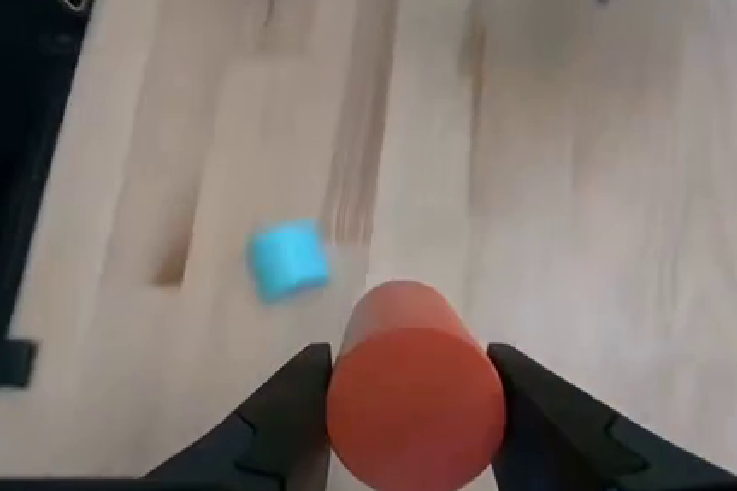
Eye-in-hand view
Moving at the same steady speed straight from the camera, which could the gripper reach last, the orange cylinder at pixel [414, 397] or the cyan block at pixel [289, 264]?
the cyan block
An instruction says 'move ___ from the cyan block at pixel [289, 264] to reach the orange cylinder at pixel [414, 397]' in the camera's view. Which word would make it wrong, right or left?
left
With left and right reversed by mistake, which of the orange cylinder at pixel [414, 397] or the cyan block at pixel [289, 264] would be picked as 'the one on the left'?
the orange cylinder
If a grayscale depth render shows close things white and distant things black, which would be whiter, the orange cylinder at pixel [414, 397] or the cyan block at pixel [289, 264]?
the orange cylinder
